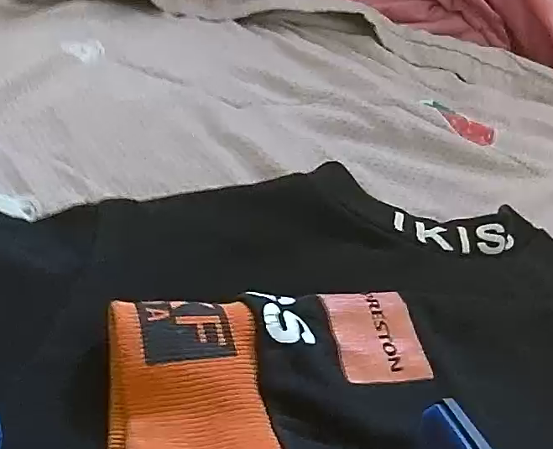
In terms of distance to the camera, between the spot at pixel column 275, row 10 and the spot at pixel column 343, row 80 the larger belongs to the spot at pixel column 275, row 10.
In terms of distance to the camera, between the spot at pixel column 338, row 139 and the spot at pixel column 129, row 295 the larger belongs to the spot at pixel column 338, row 139.
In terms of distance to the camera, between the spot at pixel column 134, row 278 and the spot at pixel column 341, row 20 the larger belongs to the spot at pixel column 341, row 20.
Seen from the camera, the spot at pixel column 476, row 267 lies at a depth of 0.266 meters.
